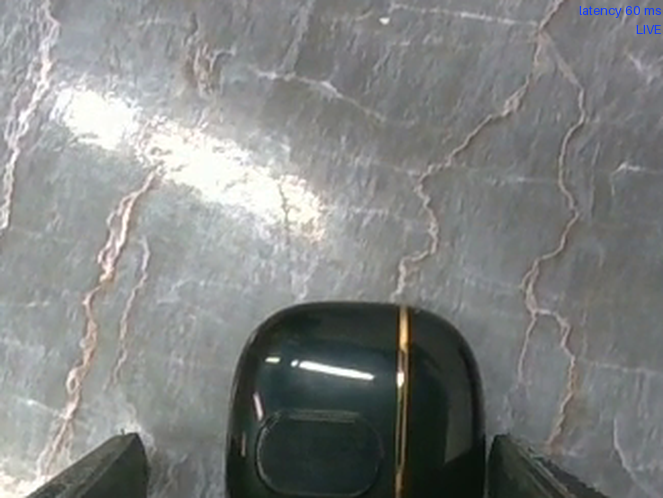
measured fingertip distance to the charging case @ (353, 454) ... 1.9 cm
